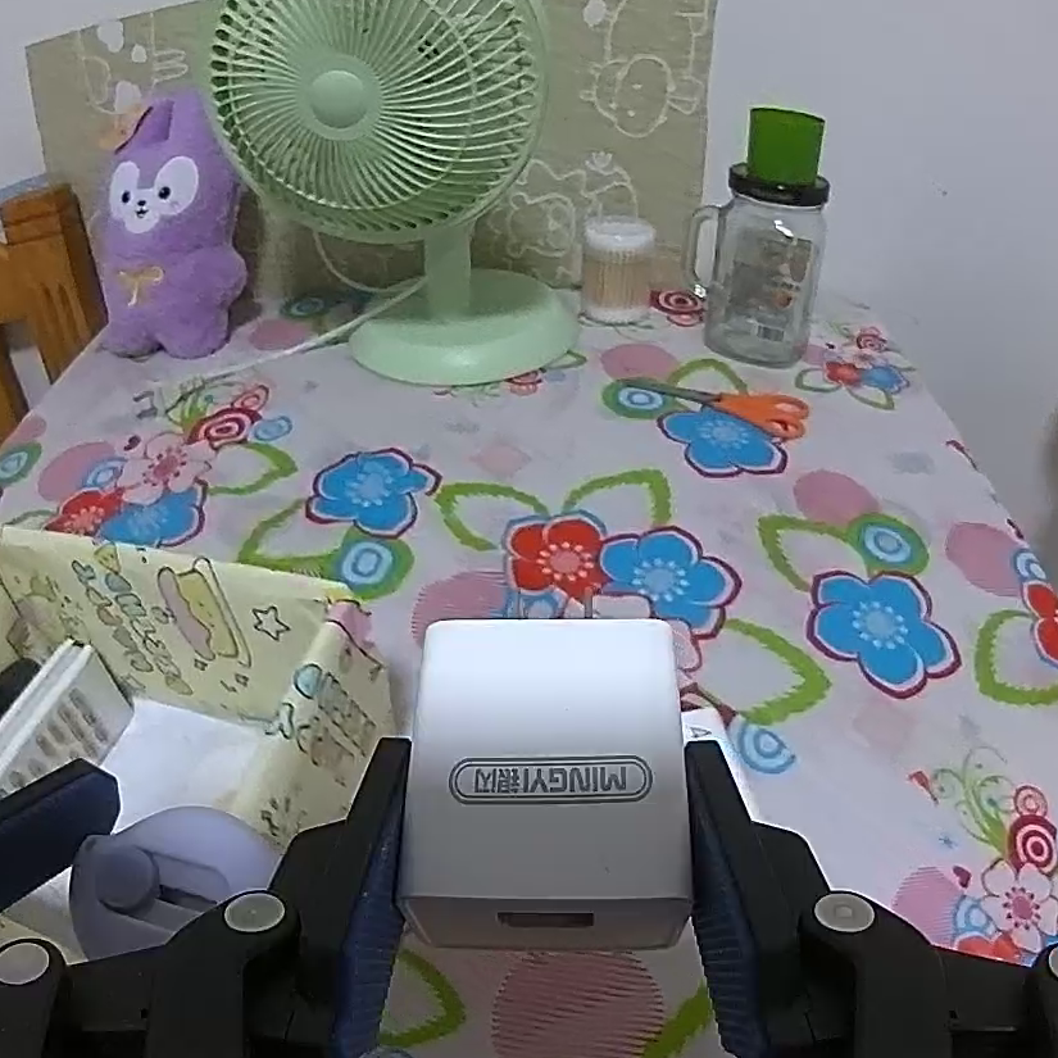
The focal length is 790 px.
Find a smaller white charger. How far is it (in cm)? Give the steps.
Pixel: (543, 786)
Edges: (408, 783), (684, 783)
Span in pixels = 684 - 408 = 276 px
Real span ≈ 3.7 cm
Distance = focal length · real span / span in pixels = 790 · 3.7 / 276 = 10.6 cm
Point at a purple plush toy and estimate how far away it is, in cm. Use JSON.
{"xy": [172, 272], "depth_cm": 53.4}
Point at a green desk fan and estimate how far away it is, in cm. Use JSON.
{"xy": [378, 58], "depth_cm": 34.8}
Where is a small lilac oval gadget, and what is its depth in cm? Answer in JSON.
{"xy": [137, 885], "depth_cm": 11.4}
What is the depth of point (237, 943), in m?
0.071
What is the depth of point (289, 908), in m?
0.078
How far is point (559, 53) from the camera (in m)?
0.526
